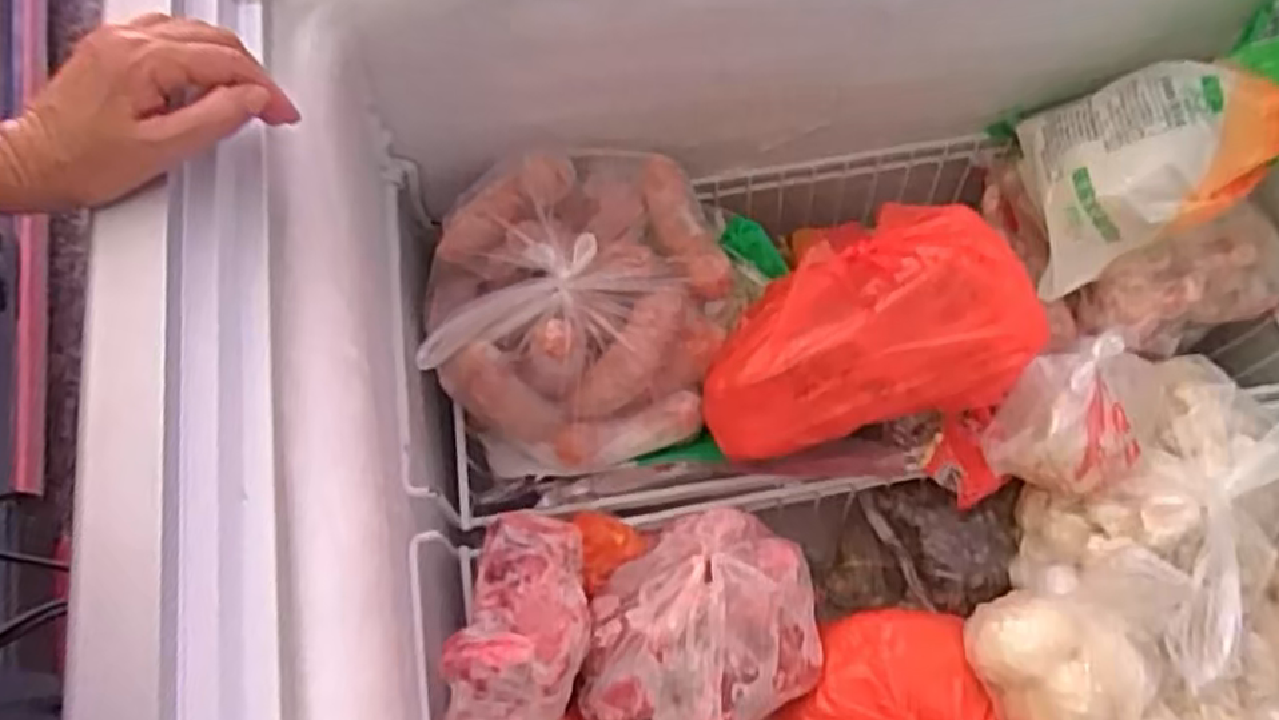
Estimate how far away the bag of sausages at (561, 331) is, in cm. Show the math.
Edge pixels: (425, 306), (742, 306)
Actual span ~ 24.4 cm
Span in pixels = 742 - 425 = 317 px
Focal length ~ 970 px
Depth = focal length * actual span / span in pixels = 970 * 24.4 / 317 = 74.7 cm
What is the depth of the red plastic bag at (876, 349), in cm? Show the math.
Edge pixels: (702, 390), (1045, 308)
Actual span ~ 25.2 cm
Span in pixels = sqrt((1045 - 702)**2 + (390 - 308)**2) = 353 px
Depth = focal length * actual span / span in pixels = 970 * 25.2 / 353 = 69.2 cm
